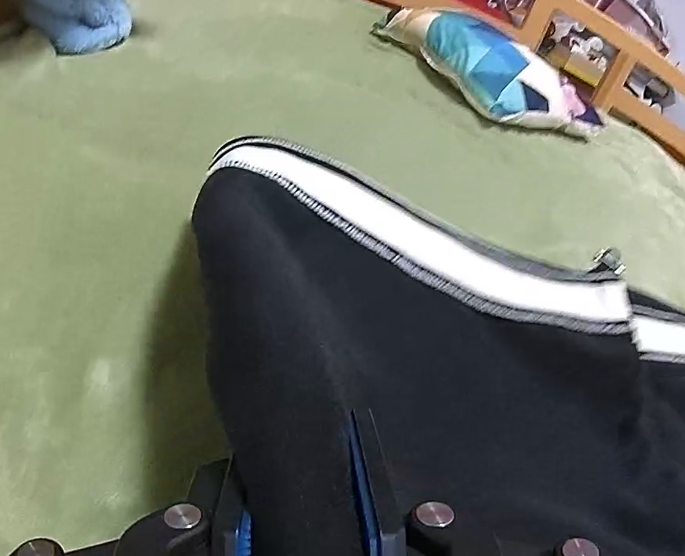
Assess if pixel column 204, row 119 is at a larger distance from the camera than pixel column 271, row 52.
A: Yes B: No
B
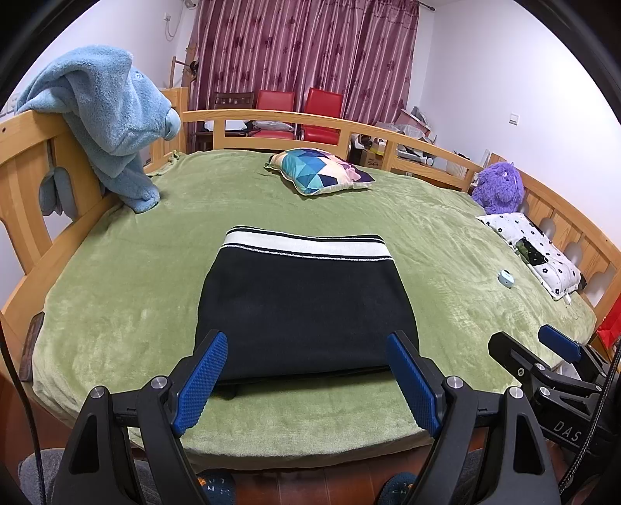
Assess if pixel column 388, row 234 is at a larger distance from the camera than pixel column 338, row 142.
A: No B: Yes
A
